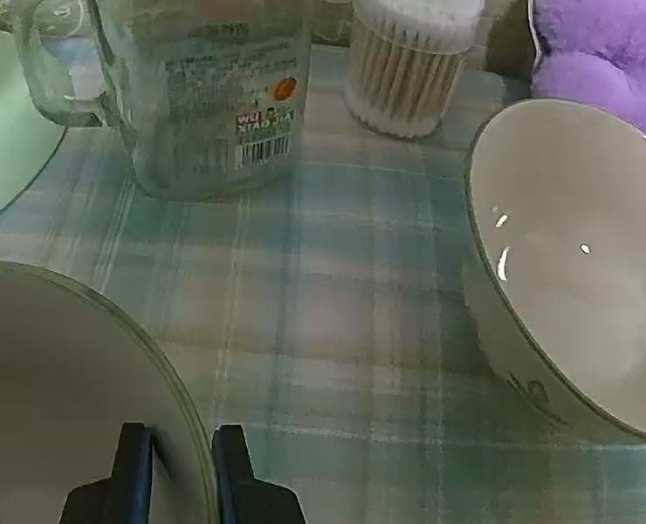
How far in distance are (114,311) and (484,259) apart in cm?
9.3

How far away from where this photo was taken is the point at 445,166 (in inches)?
9.84

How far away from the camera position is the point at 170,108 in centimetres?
17.3

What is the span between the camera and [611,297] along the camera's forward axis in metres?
0.194

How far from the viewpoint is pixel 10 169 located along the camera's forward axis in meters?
0.206

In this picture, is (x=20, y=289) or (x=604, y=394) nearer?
(x=20, y=289)

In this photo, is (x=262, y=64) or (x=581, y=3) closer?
(x=262, y=64)

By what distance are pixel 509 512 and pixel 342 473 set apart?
0.064 meters

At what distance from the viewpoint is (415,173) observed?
0.244 meters

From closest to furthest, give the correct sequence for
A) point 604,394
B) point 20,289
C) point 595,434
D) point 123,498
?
point 123,498 → point 20,289 → point 595,434 → point 604,394

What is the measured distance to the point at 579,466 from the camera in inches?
7.11

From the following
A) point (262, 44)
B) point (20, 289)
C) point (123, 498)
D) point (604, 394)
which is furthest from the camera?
point (604, 394)

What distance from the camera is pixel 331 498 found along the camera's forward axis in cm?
16.3

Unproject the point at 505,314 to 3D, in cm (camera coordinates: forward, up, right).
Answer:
(13.4, -1.2, 4.8)

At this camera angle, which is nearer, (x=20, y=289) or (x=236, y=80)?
(x=20, y=289)

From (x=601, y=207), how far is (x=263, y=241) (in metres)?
0.136

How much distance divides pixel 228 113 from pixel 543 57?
6.69 inches

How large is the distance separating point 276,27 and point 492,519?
17.7cm

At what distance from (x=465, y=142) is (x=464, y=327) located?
0.102 m

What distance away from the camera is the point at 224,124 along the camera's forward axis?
0.183 meters

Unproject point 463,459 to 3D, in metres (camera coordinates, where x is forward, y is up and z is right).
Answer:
(0.177, -0.066, 0.052)

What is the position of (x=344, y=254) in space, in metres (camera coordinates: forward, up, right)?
(0.214, 0.003, 0.009)

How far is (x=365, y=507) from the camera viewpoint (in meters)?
0.163
